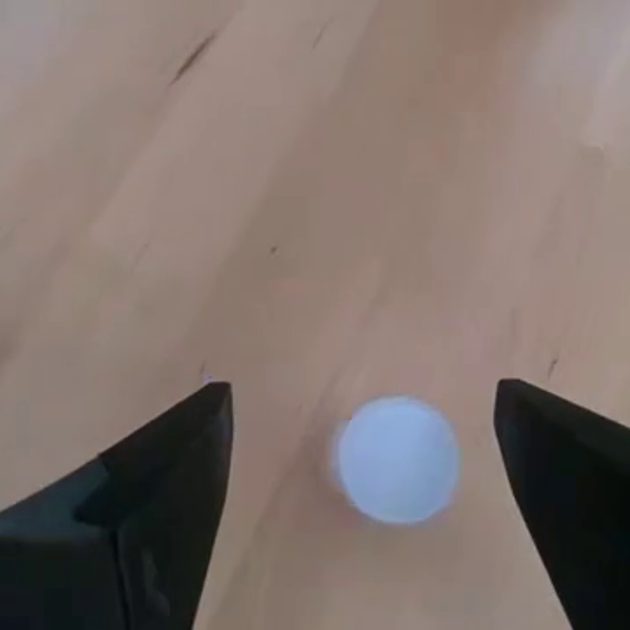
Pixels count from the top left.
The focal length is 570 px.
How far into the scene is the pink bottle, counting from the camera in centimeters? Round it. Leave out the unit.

12

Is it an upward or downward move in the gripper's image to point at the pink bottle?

down

